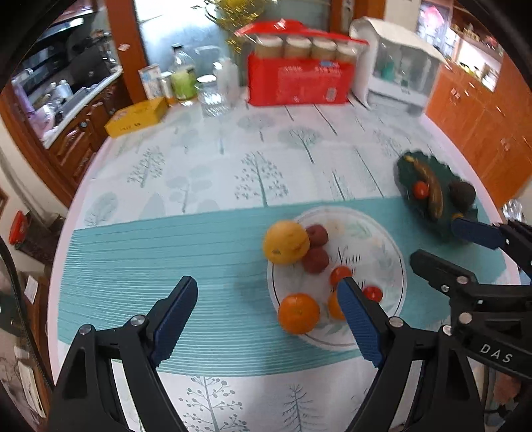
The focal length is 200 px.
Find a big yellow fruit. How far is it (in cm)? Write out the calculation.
Location: (285, 243)
Opposite edges: (264, 254), (305, 231)
Size in the image = sqrt((305 - 264)^2 + (254 - 231)^2) = 47 px
Real size ≈ 5.4 cm
Distance from the camera = focal length * real size / size in the image = 200 * 5.4 / 47 = 23.0 cm
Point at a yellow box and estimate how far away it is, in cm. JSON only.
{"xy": [143, 114], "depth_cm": 41.9}
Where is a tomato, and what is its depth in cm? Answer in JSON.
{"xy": [420, 188], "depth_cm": 29.0}
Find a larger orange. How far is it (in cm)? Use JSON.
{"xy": [298, 314], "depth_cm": 19.3}
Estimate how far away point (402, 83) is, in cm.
37.6
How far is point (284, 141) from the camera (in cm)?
38.5
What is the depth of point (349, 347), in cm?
20.0
